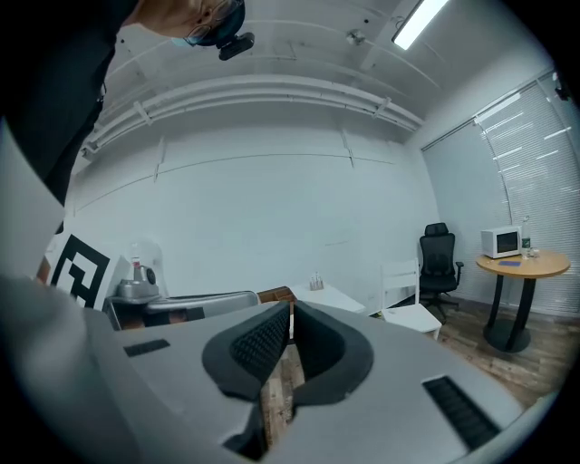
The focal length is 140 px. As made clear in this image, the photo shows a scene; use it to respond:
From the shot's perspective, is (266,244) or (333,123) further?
(333,123)

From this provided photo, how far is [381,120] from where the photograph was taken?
1863 millimetres

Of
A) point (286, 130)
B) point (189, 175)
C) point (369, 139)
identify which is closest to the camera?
point (189, 175)

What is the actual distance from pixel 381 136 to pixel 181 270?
3422mm

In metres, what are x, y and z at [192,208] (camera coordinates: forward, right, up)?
(1.256, -1.046, 0.242)

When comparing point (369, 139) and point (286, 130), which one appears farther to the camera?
point (369, 139)

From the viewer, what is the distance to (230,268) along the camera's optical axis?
1270mm

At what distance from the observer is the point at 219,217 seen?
4.250ft

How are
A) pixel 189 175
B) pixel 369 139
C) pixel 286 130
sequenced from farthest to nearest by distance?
pixel 369 139
pixel 286 130
pixel 189 175

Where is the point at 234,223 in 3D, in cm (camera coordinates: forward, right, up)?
(131.5, -57.5, 8.4)

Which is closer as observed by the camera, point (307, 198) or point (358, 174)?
point (307, 198)

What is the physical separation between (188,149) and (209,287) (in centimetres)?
165.0

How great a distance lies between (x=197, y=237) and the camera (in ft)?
4.07

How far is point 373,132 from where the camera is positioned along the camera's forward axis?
177.1 cm

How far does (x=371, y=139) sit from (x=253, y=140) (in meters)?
1.78

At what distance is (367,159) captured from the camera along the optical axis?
5.460ft

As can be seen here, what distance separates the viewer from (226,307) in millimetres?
103

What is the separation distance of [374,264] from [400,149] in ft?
6.86

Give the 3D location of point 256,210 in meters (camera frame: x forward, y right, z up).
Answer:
(1.363, -0.352, 0.215)

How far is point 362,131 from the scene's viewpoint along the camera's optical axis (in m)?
1.73

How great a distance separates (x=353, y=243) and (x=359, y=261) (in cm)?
22.8

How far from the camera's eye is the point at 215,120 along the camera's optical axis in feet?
4.54

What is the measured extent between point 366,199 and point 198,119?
2.53 meters
